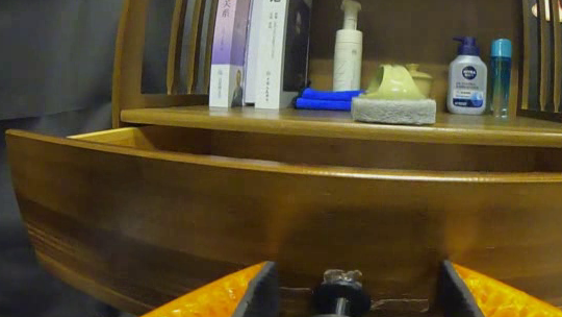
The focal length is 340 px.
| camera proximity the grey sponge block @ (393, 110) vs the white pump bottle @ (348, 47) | the grey sponge block |
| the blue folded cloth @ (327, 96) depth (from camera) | 44.9 centimeters |
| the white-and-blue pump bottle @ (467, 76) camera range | 43.8 centimeters |
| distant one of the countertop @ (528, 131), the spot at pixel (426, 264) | the countertop @ (528, 131) |
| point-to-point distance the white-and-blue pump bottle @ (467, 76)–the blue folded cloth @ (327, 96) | 21.7 centimeters |
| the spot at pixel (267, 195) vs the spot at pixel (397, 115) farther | the spot at pixel (397, 115) |
